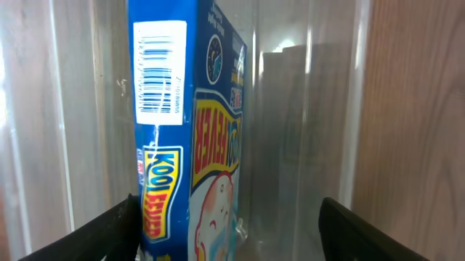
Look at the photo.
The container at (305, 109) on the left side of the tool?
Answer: No
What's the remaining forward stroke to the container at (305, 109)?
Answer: 13.5 cm in the pointing direction.
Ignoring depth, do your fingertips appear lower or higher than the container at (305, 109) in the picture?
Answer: In the picture, the fingertips appear lower than the container at (305, 109).
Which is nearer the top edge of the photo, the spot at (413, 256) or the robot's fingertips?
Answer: The robot's fingertips are nearer the top of the photo than the spot at (413, 256).
